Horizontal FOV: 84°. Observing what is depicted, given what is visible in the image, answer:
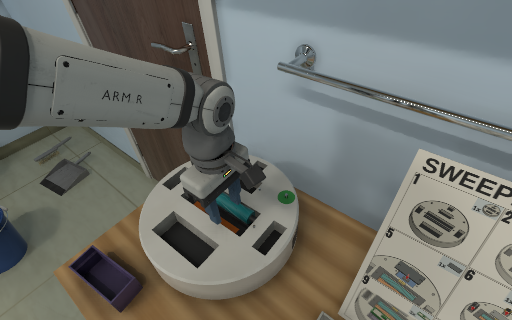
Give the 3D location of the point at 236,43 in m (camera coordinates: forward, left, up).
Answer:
(0.684, 0.047, 0.282)

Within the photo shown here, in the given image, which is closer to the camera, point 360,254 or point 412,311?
point 412,311

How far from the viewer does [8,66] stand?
168 mm

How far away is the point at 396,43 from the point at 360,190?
0.359m

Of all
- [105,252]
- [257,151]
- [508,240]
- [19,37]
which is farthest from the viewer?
[257,151]

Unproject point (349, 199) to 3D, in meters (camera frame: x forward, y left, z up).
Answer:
(0.743, -0.246, -0.104)

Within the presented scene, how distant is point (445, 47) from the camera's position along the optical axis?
0.418m

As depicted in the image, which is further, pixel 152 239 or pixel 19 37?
pixel 152 239

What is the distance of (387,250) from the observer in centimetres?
41.3

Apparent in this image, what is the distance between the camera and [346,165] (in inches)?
26.78

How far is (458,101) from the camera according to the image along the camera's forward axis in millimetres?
447

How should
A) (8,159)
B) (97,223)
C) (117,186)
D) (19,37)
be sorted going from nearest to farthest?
(19,37), (97,223), (117,186), (8,159)

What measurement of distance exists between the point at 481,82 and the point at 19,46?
1.753ft

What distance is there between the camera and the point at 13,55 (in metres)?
0.169

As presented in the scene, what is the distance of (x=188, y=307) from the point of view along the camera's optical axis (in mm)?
498

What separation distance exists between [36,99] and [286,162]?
2.238 ft

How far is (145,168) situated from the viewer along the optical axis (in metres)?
1.789

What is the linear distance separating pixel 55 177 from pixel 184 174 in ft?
6.389

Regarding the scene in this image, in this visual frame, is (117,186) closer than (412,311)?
No

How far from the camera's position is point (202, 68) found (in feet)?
2.729

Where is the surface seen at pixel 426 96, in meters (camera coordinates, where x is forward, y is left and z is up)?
(0.474, -0.286, 0.107)

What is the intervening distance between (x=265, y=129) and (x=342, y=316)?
49.5 centimetres

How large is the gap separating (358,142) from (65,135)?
240.8 centimetres
